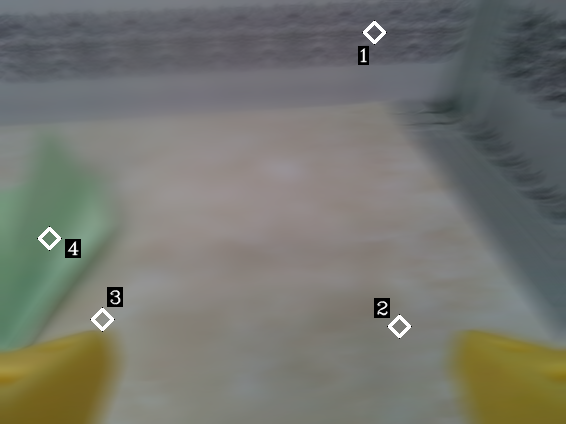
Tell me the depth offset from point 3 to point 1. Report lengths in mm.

Approximately 168 mm.

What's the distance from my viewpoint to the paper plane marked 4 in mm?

Approximately 247 mm.

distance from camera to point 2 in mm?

Approximately 212 mm.

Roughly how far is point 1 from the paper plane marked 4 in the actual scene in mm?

Approximately 371 mm.

